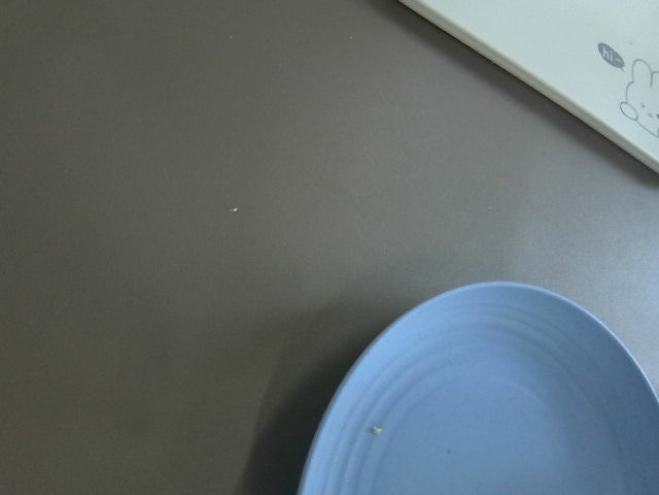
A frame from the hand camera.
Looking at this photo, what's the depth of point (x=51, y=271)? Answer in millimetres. 187
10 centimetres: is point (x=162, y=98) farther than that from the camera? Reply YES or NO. YES.
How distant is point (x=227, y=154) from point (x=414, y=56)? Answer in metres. 0.134
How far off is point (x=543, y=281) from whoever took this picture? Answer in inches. 11.3
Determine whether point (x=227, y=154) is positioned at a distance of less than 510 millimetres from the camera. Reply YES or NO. YES.
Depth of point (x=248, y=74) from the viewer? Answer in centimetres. 23.9
